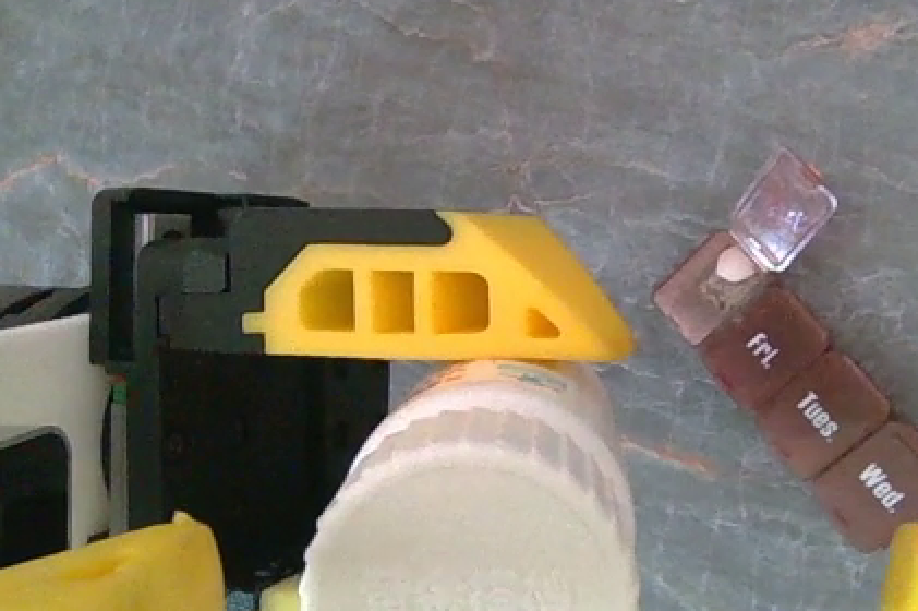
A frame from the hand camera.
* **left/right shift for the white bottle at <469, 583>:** left: 1.0 centimetres
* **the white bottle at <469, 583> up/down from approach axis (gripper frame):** down: 0.6 centimetres
